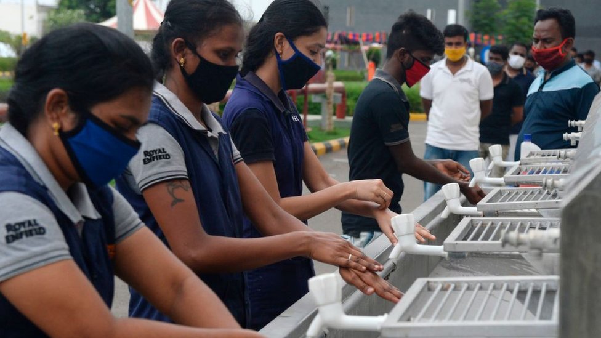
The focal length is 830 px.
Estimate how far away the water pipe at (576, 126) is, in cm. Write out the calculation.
Edge pixels: (567, 122), (585, 122)
Actual span ≈ 8.9 cm
Span in pixels = 585 - 567 = 18 px
Distance from the camera = focal length × actual span / span in pixels = 830 × 8.9 / 18 = 410.4 cm
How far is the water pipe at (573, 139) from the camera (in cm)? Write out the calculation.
Edge pixels: (562, 136), (580, 136)
Actual span ≈ 9.0 cm
Span in pixels = 580 - 562 = 18 px
Distance from the camera = focal length × actual span / span in pixels = 830 × 9.0 / 18 = 415.0 cm
